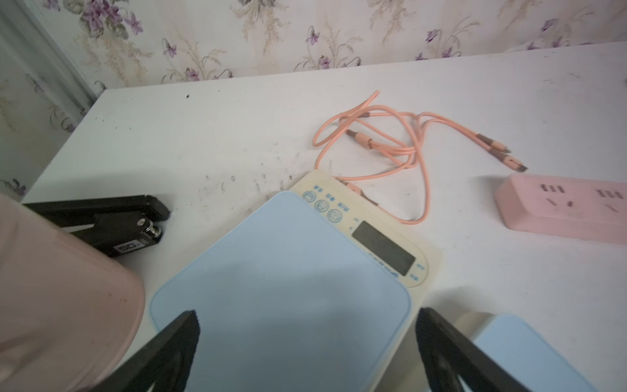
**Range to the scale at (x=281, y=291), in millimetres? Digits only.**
143

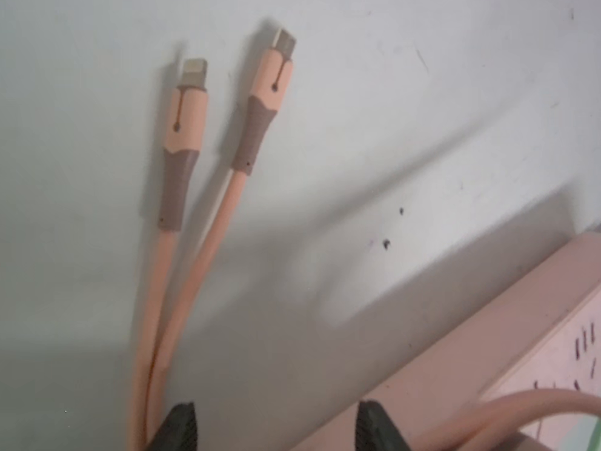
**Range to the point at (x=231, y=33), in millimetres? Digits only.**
103

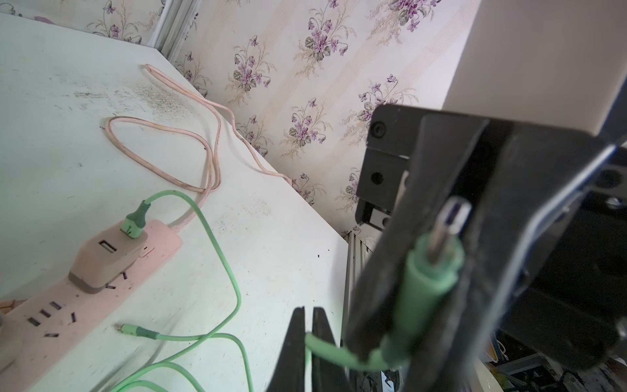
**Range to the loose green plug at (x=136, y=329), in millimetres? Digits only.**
208

